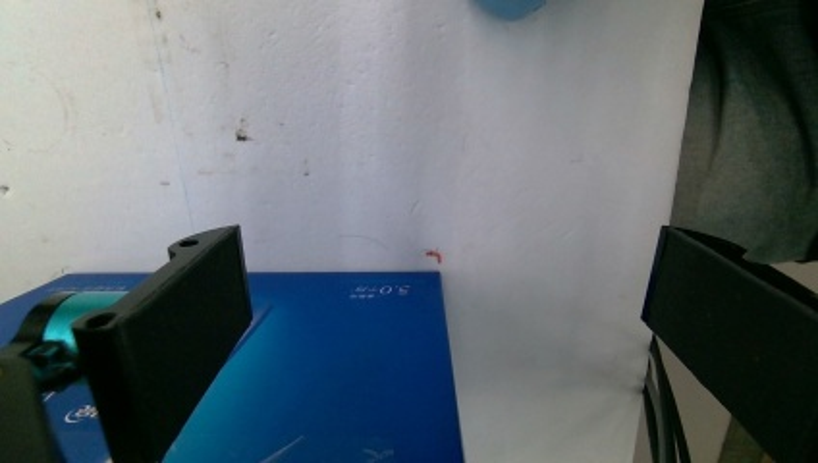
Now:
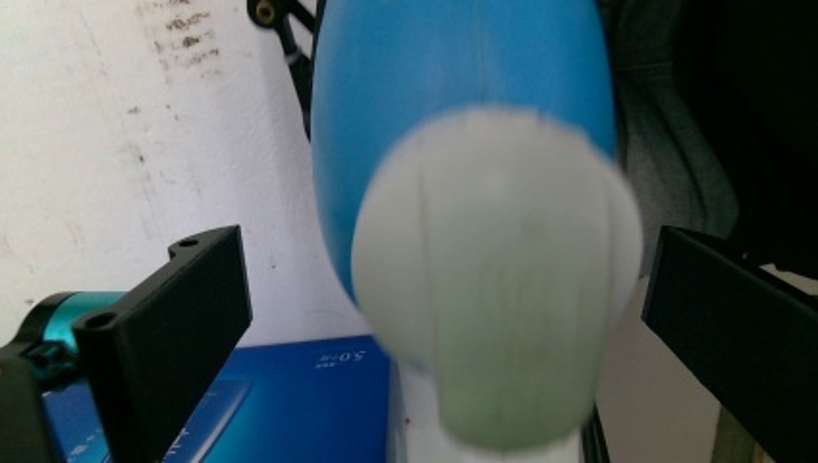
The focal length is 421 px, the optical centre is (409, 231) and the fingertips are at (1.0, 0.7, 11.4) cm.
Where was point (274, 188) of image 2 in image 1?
[321, 71]
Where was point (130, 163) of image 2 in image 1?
[143, 18]
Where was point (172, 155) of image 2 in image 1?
[198, 14]
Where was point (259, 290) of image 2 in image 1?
[286, 201]
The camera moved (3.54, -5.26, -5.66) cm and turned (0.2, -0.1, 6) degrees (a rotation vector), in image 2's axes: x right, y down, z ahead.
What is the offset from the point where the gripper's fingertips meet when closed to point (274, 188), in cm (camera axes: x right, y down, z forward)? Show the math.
Same point in image 1: (321, 71)
Lens distortion: small
Without the rotation = (321, 71) rotated by (-0.2, 0.1, -6) degrees = (306, 83)
Shift in y = 83 - 188 = -105 px
Pixels from centre = 83 - 231 = -148 px
Depth = (focal length * move down - pixels from centre * move ahead) / shift = (421 * (-5.26) - (-148) * (-5.66)) / (-105) = (-2214.46 - 837.68) / (-105) = -3052.14 / (-105) = 29.1 cm
Right of the camera = (x - centre x) * depth / focal length = (274 - 409) * 29.1 / 421 = -9.3 cm
Down from the camera = (y - centre y) * depth / focal length = (188 - 231) * 29.1 / 421 = -3.0 cm
From the fingertips = (right, down, depth) - fingertips = (-9.3, -3.0, 29.1) - (1.0, 0.7, 11.4) = (-10.3, -3.7, 17.7) cm
Would the fingertips close on that exact spot? no
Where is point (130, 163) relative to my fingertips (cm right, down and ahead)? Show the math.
Same point in image 1: (143, 18)
Lens distortion: small
Without the rotation = (143, 18) rotated by (-0.2, 0.1, -6) degrees = (124, 49)
Shift in y = 49 - 163 = -114 px
Pixels from centre = 49 - 231 = -182 px
Depth = (focal length * move down - pixels from centre * move ahead) / shift = (421 * (-5.26) - (-182) * (-5.66)) / (-114) = (-2214.46 - 1030.12) / (-114) = -3244.58 / (-114) = 28.5 cm
Right of the camera ≈ -19.2 cm
Down from the camera ≈ -4.7 cm
From the fingertips = (right, down, depth) - fingertips = (-19.2, -4.7, 28.5) - (1.0, 0.7, 11.4) = (-20.2, -5.4, 17.1) cm
Would the fingertips close on that exact spot? no
